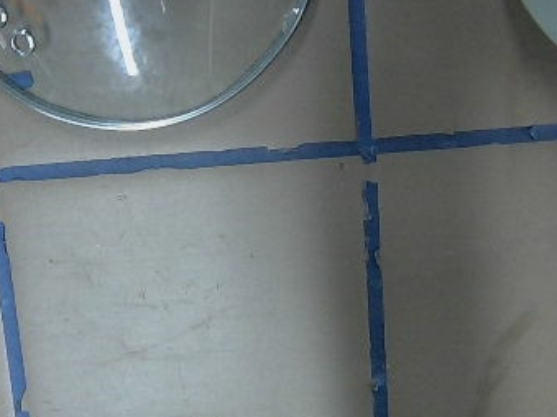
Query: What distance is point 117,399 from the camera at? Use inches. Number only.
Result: 19.9
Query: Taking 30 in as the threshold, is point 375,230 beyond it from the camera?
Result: No
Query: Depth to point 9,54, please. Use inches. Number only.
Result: 18.5
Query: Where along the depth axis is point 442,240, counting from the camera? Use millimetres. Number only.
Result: 494
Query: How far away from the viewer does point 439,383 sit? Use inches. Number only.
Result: 20.0
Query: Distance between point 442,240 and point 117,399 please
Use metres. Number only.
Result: 0.241
